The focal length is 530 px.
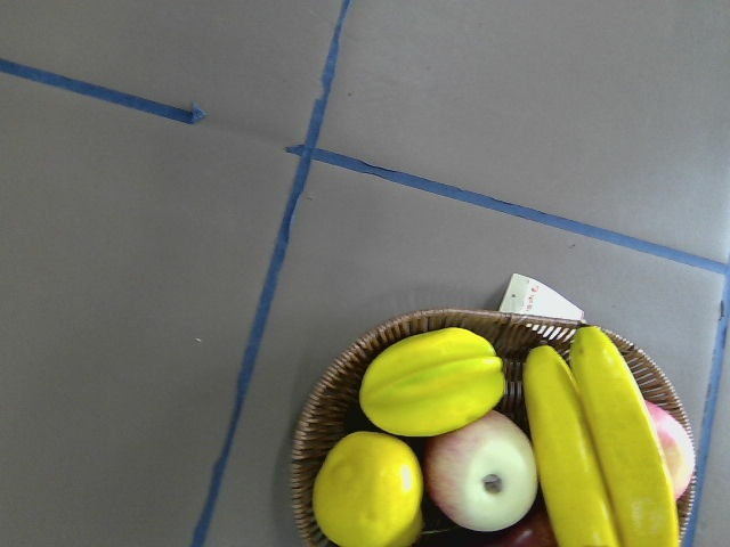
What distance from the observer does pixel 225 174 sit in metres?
0.420

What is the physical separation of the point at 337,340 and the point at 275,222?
0.348ft

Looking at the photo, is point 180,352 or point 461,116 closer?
point 180,352

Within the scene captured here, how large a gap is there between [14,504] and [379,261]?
1.050 feet

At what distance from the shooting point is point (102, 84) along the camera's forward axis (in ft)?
1.349

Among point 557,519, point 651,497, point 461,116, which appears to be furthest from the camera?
point 461,116

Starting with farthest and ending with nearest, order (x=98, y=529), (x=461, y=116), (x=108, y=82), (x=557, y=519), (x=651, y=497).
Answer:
(x=461, y=116) > (x=108, y=82) > (x=98, y=529) > (x=557, y=519) > (x=651, y=497)

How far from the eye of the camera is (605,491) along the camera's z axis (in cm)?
33.4

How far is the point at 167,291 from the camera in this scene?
0.404 meters

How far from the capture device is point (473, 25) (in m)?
0.468

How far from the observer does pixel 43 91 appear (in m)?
0.403

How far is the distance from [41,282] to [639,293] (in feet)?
1.606

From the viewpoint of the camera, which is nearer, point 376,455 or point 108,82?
point 376,455

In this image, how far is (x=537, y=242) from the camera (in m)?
0.457

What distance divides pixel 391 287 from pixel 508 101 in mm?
196

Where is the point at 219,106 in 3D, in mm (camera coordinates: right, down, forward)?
(-118, -133, 424)

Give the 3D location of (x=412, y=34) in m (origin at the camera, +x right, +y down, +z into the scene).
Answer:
(0.040, -0.206, 0.457)

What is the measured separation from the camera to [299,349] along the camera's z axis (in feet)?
1.363

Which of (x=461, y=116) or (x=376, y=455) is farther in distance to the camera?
(x=461, y=116)

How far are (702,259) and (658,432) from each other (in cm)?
19.6

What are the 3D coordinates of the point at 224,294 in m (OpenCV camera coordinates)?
(-0.111, 0.018, 0.411)

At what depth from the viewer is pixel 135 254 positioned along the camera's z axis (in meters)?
0.403

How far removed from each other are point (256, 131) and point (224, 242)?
9.4 centimetres
